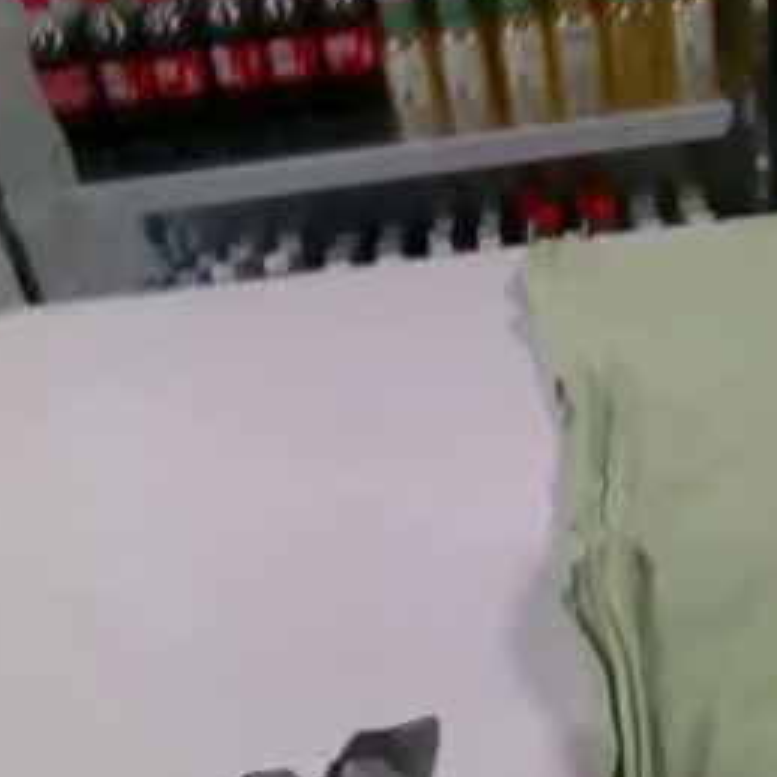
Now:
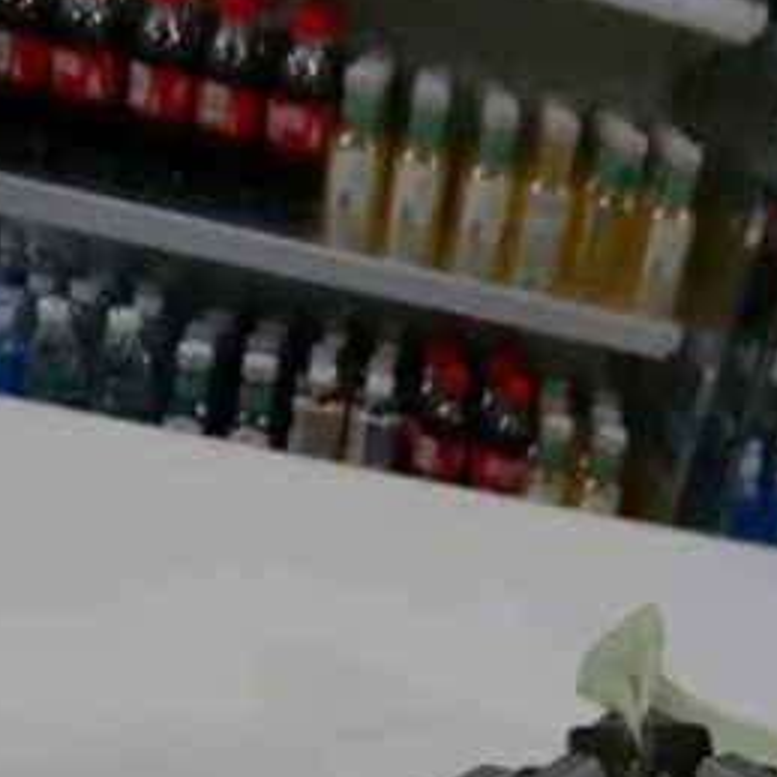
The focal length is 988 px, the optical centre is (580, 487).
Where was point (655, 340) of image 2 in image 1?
[710, 121]
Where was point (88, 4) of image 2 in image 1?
[164, 15]
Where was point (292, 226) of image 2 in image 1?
[376, 136]
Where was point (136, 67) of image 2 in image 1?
[216, 51]
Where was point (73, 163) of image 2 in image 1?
[198, 150]
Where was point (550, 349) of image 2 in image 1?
[631, 167]
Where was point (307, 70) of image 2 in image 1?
out of view
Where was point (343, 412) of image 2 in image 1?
hidden
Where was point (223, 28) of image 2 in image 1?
out of view
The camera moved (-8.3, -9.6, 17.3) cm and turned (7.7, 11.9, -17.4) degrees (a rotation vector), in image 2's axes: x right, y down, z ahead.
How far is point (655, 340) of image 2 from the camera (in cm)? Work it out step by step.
In image 1: (710, 121)
Lens distortion: small
Without the rotation = (710, 121) rotated by (-7.7, -11.9, 17.4) degrees = (584, 290)
Parallax in x = 584 - 655 = -71 px
Pixels from centre = 584 - 580 = 4 px
Depth = (focal length * move right - pixels from centre * move ahead) / parallax = (988 * (-8.3) - 4 * 17.3) / (-71) = (-8200.4 - 69.2) / (-71) = -8269.6 / (-71) = 116.5 cm
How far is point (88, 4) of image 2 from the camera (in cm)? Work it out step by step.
In image 1: (164, 15)
Lens distortion: small
Without the rotation = (164, 15) rotated by (-7.7, -11.9, 17.4) degrees = (91, -4)
Parallax in y = -4 - 4 = -8 px, too small to triangulate
Depth ~ 99.1 cm
